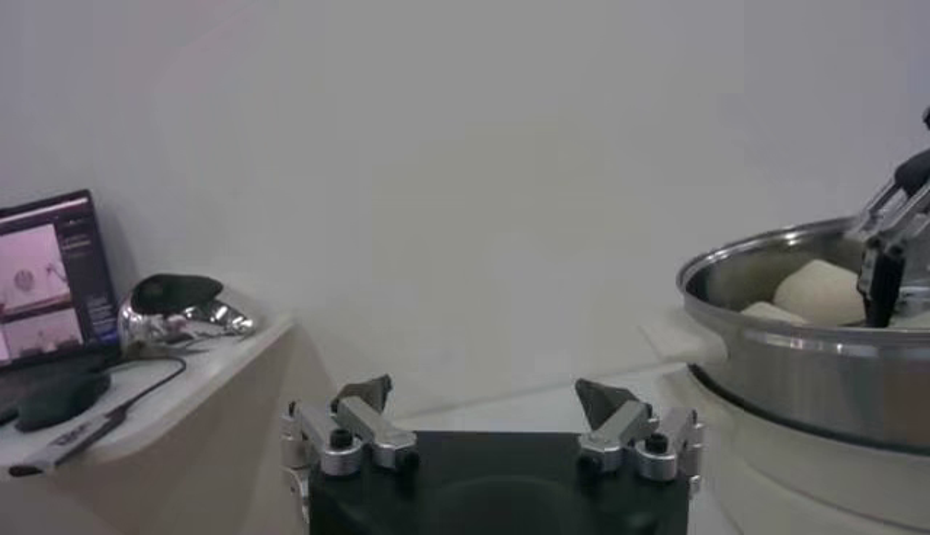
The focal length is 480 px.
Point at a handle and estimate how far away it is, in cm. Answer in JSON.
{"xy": [683, 340], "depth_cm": 35.6}
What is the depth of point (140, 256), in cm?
72.9
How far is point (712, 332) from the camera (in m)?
0.347
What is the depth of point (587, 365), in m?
0.729
